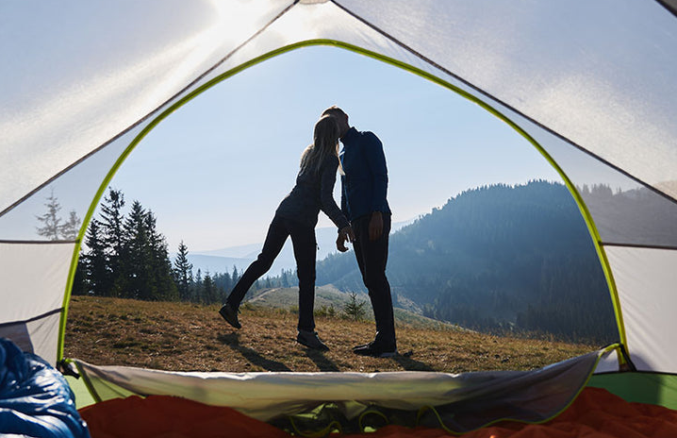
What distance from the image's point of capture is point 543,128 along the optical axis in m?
2.87

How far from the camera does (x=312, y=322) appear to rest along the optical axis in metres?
4.10

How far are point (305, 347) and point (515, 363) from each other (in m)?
1.76

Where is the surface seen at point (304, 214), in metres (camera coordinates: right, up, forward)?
(-0.22, 0.03, 3.85)

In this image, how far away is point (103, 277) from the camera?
11047mm

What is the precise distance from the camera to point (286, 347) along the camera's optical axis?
4.84m

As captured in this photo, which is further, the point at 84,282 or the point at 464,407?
the point at 84,282

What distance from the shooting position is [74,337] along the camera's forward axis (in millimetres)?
5719

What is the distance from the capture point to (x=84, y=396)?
2.58 m

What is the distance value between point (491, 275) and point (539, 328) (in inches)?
232

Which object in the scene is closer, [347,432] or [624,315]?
[347,432]

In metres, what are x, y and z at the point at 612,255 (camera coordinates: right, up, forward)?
(1.30, -0.17, 2.98)

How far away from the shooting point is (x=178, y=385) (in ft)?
8.02

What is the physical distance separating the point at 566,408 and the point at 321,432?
0.96 m

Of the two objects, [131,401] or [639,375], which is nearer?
[131,401]

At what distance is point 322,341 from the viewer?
194 inches

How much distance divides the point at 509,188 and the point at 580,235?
4338mm

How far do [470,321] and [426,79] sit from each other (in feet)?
54.9

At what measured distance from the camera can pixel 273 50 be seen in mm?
3086

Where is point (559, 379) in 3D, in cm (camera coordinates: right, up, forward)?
(90, -66, 259)

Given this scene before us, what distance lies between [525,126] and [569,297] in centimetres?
1607

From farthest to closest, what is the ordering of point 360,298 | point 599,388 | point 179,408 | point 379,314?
point 360,298
point 379,314
point 599,388
point 179,408

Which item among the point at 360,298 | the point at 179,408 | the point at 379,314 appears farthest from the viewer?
the point at 360,298
